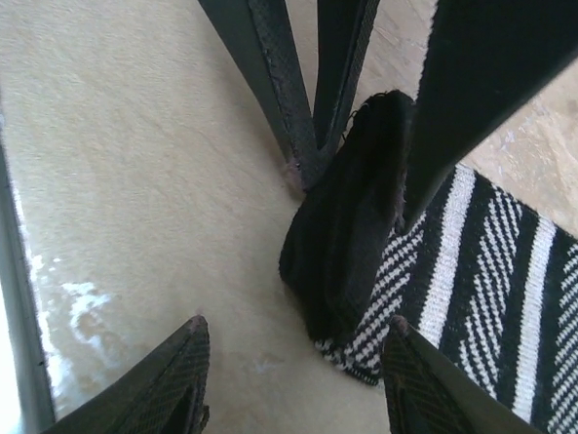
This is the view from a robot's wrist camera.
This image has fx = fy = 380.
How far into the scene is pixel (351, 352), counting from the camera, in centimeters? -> 11.3cm.
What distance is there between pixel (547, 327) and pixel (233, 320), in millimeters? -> Looks like 118mm.
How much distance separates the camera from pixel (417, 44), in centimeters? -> I'd say 16.5cm.
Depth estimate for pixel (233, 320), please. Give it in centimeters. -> It's 10.9cm away.
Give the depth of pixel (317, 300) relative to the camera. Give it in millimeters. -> Depth: 108mm.
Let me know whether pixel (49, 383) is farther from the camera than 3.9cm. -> yes
